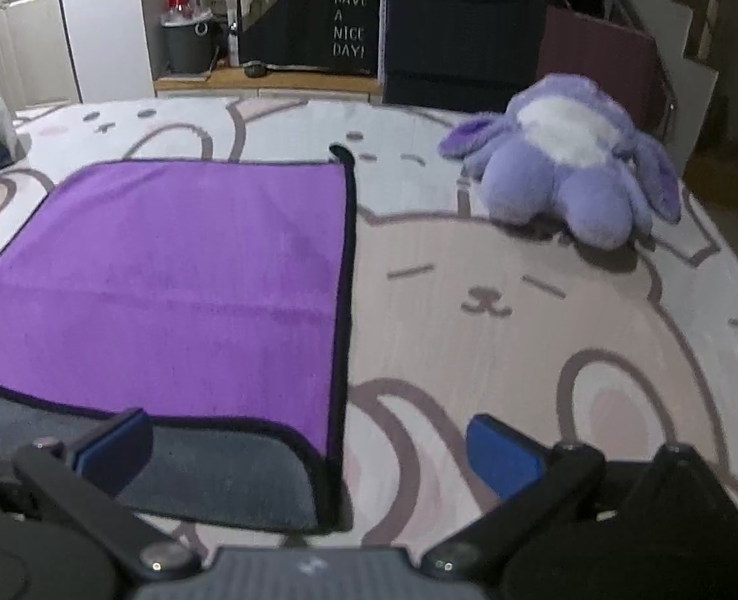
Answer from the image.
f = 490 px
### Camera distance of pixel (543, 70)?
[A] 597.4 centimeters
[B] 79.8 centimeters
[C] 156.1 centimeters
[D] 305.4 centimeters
C

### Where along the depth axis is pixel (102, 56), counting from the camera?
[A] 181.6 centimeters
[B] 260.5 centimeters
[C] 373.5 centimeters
A

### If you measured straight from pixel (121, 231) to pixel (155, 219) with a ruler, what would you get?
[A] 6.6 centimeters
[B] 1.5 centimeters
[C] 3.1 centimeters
C

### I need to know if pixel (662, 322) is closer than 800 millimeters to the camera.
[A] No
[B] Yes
B

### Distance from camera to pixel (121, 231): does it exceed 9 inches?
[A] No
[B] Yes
B

